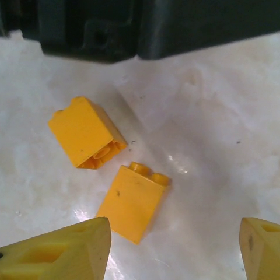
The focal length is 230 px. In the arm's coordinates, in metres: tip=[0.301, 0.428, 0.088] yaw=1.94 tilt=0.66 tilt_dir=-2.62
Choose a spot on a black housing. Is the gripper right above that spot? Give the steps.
Black housing: pixel (150, 23)
Where the gripper would land: (186, 211)
Error right in the image ≈ 0.002 m
Error up in the image ≈ 0.049 m
Image right, in the arm's axes = (cos(yaw), sin(yaw)) = (cos(1.94), sin(1.94)) = (-0.361, 0.933)
Image up, in the arm's axes = (-sin(yaw), cos(yaw)) = (-0.933, -0.361)
Move = error right · image right + error up · image up = 0.002 · (-0.361, 0.933) + 0.049 · (-0.933, -0.361) = (-0.046, -0.016) m
New position = tip + move = (0.301, 0.428) + (-0.046, -0.016) = (0.255, 0.412) m
Distance to move = √((-0.046)² + (-0.016)²) = 0.049 m
Lined up (within 0.02 m)? 0.049 ≥ 0.02, so no
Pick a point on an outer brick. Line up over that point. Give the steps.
Outer brick: pixel (86, 131)
Where the gripper would land: (186, 211)
Error right in the image ≈ -0.063 m
Error up in the image ≈ 0.053 m
Image right, in the arm's axes = (cos(yaw), sin(yaw)) = (cos(1.94), sin(1.94)) = (-0.361, 0.933)
Image up, in the arm's axes = (-sin(yaw), cos(yaw)) = (-0.933, -0.361)
Move = error right · image right + error up · image up = -0.063 · (-0.361, 0.933) + 0.053 · (-0.933, -0.361) = (-0.027, -0.078) m
New position = tip + move = (0.301, 0.428) + (-0.027, -0.078) = (0.274, 0.350) m
Distance to move = √((-0.027)² + (-0.078)²) = 0.083 m
Lined up to begin with (within 0.02 m)? 0.083 ≥ 0.02, so no
